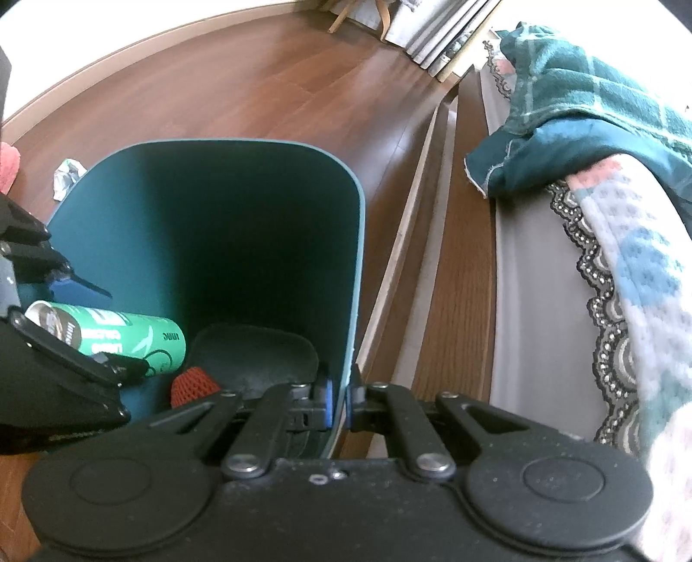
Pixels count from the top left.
Q: Which has the lower depth value, the reddish-brown wooden floor seen at (268, 87) or the teal blanket seen at (583, 112)?
A: teal blanket
Q: Any idea how far the reddish-brown wooden floor seen at (268, 87) is from pixel (274, 108), in inches? Leave out the unit.
A: 3.9
Q: Distance from camera: which is greater, the bed seen at (532, 276) or pixel (274, 108)?
A: pixel (274, 108)
Q: Give me the range from the camera to pixel (370, 289). Give it in inches. Leave out the unit.
A: 22.6
Q: Which is closer: pixel (526, 290), pixel (317, 94)?
A: pixel (526, 290)
Q: How far is pixel (257, 183) from me, looking through this camera, in inches? Leave out the unit.
A: 8.2
